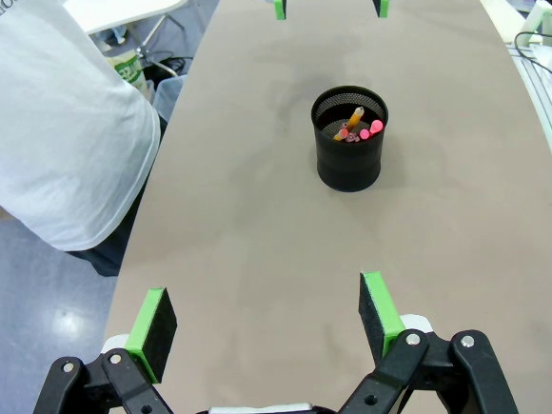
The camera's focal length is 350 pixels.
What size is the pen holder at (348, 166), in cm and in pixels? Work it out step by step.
Real span ≈ 12.5 cm
Opposite edges: (349, 86), (349, 190)
Span in the image = 190 - 86 = 104 px
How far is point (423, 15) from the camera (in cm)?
56.2
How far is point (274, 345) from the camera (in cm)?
34.6
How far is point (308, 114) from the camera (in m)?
0.492
